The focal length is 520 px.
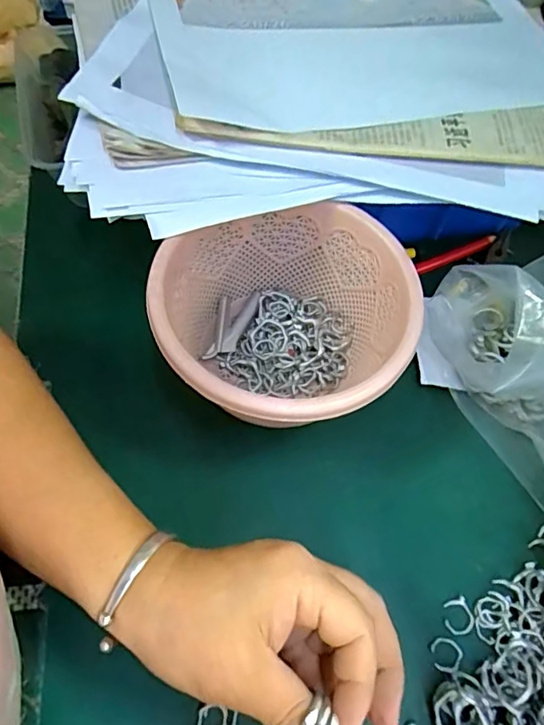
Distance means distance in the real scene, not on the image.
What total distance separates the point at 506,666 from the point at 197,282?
0.921 ft

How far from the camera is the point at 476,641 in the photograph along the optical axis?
0.29m

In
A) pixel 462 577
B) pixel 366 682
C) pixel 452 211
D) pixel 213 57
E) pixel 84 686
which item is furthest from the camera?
pixel 452 211

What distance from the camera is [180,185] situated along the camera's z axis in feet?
1.01

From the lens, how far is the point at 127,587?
8.29 inches

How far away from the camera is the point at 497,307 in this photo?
0.37 meters

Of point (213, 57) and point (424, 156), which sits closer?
point (424, 156)

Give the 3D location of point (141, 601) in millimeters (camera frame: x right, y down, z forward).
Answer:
(-52, 95, 207)

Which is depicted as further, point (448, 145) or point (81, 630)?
point (448, 145)

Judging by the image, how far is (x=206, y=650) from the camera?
0.20 meters

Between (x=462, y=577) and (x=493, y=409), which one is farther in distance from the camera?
(x=493, y=409)

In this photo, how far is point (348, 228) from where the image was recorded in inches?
12.73

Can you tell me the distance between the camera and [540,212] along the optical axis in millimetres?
307

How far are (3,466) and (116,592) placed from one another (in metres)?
0.08

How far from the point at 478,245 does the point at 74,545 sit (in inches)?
14.19

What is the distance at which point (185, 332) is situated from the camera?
0.33m

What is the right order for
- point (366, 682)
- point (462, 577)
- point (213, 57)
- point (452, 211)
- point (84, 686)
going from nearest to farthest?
point (366, 682)
point (84, 686)
point (462, 577)
point (213, 57)
point (452, 211)

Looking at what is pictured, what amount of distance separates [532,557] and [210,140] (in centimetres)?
31.7

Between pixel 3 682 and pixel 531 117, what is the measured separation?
0.41 meters

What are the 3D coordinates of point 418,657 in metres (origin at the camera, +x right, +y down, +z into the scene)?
(0.080, 0.161, 0.284)

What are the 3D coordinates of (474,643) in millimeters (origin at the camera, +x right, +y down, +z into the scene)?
(112, 156, 288)

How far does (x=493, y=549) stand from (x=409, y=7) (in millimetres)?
393

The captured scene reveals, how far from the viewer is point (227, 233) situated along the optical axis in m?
0.33
